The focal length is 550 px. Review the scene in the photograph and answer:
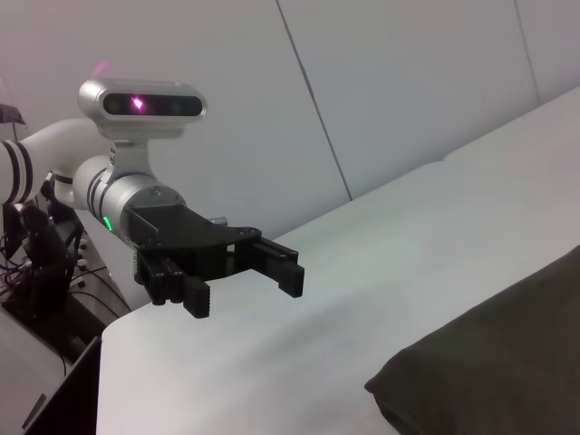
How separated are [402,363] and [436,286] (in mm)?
167

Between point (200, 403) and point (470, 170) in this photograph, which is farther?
point (470, 170)

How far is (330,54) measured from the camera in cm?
85.0

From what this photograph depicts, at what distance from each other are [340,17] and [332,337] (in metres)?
0.517

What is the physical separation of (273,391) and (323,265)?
0.241m

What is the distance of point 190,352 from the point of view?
634mm

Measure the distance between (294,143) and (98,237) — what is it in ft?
1.090

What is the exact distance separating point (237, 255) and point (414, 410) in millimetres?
161

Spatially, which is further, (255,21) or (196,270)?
(255,21)

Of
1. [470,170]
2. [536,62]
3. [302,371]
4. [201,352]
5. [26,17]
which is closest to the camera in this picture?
[302,371]

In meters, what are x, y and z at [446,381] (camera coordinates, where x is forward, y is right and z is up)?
(0.386, 0.106, -0.113)

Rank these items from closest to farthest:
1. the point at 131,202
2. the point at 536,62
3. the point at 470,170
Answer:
the point at 131,202, the point at 470,170, the point at 536,62

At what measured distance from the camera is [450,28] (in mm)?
897

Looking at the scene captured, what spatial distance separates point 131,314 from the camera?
2.718ft

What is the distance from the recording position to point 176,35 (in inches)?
30.51

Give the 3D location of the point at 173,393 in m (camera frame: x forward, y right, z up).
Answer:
(0.564, -0.124, -0.178)

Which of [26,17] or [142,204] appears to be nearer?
[142,204]

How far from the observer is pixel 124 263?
84.8 cm

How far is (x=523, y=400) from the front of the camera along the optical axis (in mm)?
368

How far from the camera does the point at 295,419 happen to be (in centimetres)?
45.0

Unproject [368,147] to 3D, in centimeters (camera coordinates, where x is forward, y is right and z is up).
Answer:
(91.3, 12.2, 12.1)

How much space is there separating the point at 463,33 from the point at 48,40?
62.9 centimetres

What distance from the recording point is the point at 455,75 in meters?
0.923
